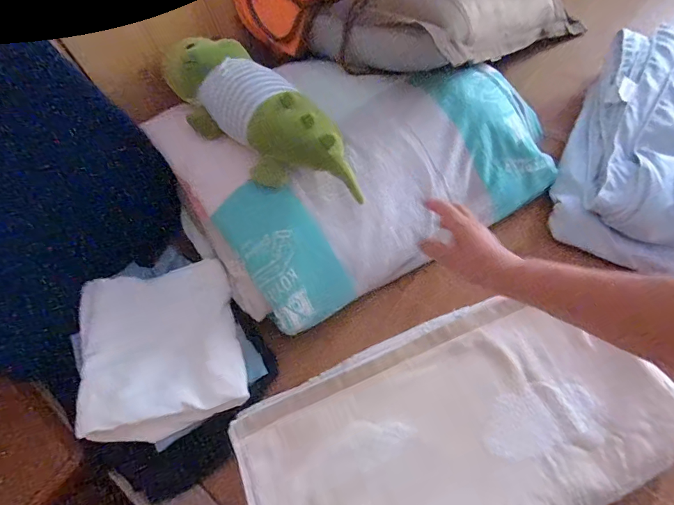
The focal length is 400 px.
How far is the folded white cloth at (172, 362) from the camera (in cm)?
54.9
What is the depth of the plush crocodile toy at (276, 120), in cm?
56.5
